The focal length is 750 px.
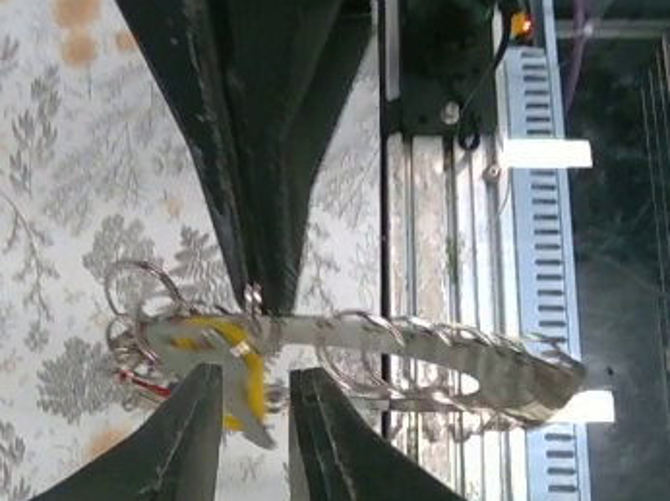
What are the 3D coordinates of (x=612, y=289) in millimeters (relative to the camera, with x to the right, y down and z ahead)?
(191, 28, 539)

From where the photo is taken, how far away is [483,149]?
1.869ft

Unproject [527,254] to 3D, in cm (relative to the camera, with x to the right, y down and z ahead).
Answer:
(13.5, 0.3, 54.5)

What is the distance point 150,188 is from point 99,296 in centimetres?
8.9

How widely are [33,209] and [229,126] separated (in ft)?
1.46

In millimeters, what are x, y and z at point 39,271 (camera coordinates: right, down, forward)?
(-215, 15, 531)

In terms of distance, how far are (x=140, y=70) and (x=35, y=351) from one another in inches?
9.08

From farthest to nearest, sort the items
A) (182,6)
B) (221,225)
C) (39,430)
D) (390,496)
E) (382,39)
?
(382,39) → (39,430) → (221,225) → (182,6) → (390,496)

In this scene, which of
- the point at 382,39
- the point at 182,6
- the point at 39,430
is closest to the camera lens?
the point at 182,6

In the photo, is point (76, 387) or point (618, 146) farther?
point (618, 146)

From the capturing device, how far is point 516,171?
0.56m

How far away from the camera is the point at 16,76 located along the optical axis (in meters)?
0.58

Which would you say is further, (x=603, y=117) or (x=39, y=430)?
(x=603, y=117)

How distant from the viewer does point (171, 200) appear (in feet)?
1.81

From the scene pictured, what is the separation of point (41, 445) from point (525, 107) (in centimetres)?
42.7

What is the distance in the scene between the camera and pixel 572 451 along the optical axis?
50.4 cm

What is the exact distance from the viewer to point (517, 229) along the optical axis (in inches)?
21.69

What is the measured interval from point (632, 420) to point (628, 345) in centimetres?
5.1

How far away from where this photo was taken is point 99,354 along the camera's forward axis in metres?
0.51

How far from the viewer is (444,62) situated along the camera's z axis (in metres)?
0.58

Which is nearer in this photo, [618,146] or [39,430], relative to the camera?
[39,430]

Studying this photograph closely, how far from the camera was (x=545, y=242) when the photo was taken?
0.55m

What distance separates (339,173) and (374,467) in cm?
47.8
